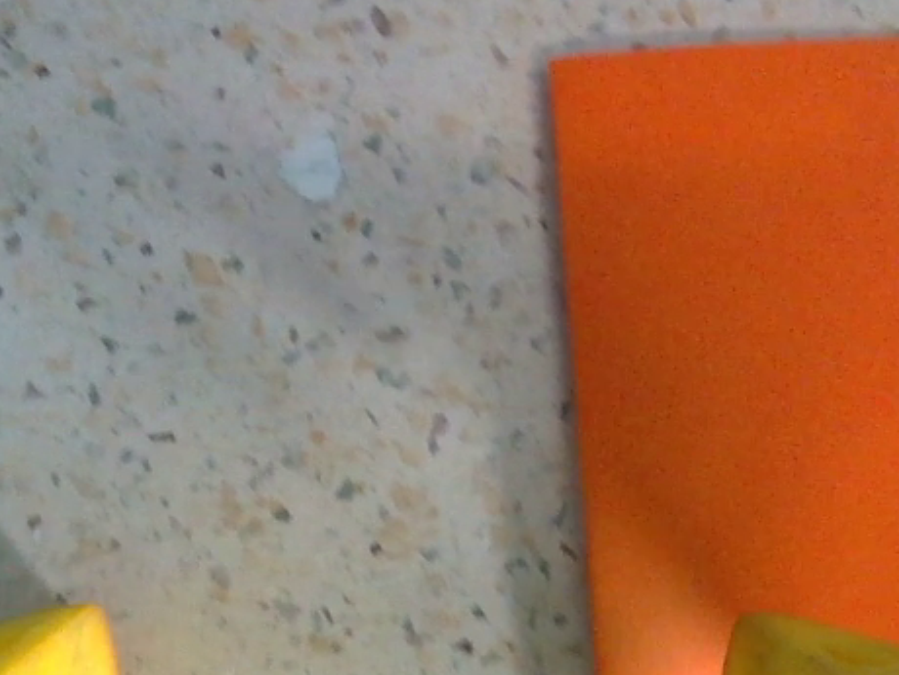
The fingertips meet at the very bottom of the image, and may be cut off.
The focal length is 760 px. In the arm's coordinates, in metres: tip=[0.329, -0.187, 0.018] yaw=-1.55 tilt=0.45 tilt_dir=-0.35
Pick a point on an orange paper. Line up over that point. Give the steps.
Orange paper: at (800, 218)
Where the gripper would land: (407, 628)
Error right in the image ≈ 0.054 m
Error up in the image ≈ 0.055 m
Image right, in the arm's axes = (cos(yaw), sin(yaw)) = (cos(-1.55), sin(-1.55)) = (0.021, -1.000)
Image up, in the arm's axes = (-sin(yaw), cos(yaw)) = (1.000, 0.021)
Move = error right * image right + error up * image up = 0.054 * (0.021, -1.000) + 0.055 * (1.000, 0.021) = (0.056, -0.053) m
Target = tip + move = (0.329, -0.187) + (0.056, -0.053) = (0.385, -0.240) m
Length of the move = sqrt(0.056^2 + (-0.053)^2) = 0.077 m
Lined up already (within 0.02 m)? 0.077 >= 0.02, so no
